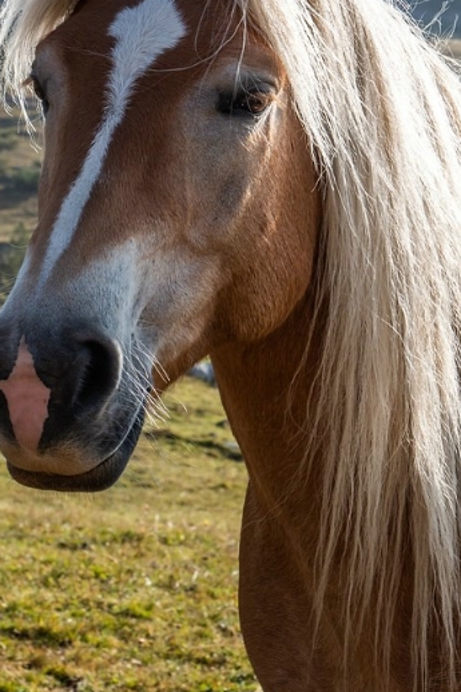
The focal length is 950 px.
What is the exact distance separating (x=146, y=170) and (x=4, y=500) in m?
12.3

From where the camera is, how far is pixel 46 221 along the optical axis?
2207 mm

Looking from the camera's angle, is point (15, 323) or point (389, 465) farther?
point (389, 465)

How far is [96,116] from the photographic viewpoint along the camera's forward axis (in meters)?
2.25

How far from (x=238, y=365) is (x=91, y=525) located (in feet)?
25.1

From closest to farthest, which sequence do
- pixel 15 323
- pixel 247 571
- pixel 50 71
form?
pixel 15 323 < pixel 50 71 < pixel 247 571

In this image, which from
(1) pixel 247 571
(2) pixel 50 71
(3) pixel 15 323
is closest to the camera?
(3) pixel 15 323

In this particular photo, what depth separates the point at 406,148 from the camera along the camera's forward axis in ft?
8.45

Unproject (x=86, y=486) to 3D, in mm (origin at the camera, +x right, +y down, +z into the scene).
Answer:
(-329, 320, 2202)

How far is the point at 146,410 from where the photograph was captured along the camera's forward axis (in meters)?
2.33

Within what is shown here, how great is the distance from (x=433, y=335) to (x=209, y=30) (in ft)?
3.35

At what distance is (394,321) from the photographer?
8.48 ft

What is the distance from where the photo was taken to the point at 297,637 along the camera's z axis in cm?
304

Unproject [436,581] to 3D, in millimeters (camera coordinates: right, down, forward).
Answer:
(564, 644, 2657)

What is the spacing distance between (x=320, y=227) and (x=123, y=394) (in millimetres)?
839

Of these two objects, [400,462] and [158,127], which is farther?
[400,462]

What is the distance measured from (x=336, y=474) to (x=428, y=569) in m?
0.36

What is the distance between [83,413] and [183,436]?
18.2m

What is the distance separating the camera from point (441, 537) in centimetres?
265

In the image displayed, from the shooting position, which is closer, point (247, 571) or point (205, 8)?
point (205, 8)

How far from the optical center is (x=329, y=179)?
8.51 feet

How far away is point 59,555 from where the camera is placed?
8.52 meters

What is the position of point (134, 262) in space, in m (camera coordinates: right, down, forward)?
(-0.22, -0.19, 2.19)
